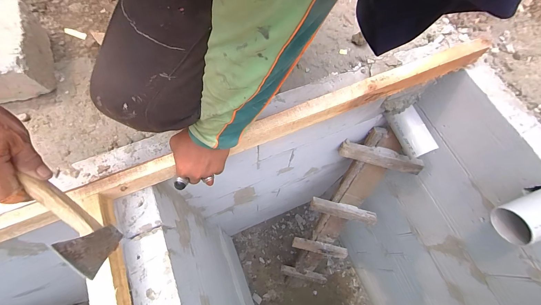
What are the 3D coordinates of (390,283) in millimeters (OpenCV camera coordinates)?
(686, 747, 1412)

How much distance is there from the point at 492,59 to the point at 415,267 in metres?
0.949

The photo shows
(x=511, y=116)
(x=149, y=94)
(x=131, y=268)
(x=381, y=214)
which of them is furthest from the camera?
(x=381, y=214)

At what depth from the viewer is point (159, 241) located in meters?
0.463

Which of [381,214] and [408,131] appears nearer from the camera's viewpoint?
[408,131]

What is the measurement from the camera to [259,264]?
180.9 centimetres

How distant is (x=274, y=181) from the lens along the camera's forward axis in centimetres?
100.2

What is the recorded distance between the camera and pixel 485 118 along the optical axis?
25.90 inches

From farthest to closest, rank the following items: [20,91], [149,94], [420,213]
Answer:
[420,213], [20,91], [149,94]

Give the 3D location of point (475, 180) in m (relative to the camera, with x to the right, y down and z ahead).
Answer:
(0.628, 0.085, 0.758)

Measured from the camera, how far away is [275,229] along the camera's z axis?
1.931m

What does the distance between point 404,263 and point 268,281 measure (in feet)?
3.049

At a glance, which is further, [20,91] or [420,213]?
[420,213]

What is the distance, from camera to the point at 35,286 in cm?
81.7

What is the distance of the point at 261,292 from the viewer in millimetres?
1726

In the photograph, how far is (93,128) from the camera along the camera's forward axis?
1.819 feet

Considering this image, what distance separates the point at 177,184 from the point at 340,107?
373 millimetres

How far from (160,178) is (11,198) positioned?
0.210 m

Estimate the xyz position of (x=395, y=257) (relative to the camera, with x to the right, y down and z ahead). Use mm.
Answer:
(660, 553, 1306)

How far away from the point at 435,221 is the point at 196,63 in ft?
3.429

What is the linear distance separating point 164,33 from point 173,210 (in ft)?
1.369

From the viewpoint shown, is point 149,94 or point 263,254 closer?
point 149,94

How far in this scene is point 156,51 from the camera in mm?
306
